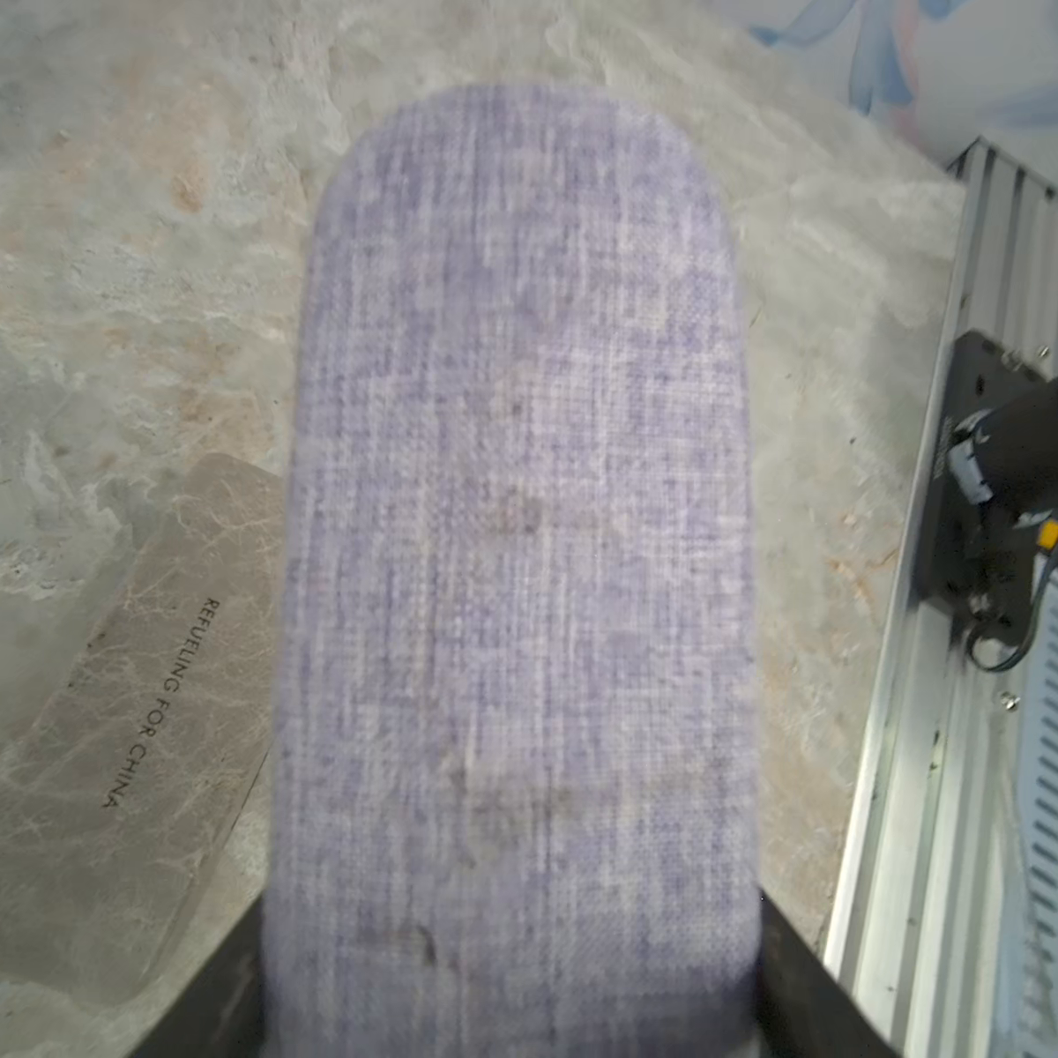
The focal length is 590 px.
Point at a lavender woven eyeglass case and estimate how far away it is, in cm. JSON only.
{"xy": [515, 883], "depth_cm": 6.3}
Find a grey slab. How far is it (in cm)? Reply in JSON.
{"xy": [108, 813], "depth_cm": 18.3}
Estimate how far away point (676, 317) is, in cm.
7.1
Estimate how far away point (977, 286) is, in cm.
43.3
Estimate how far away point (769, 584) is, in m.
0.31
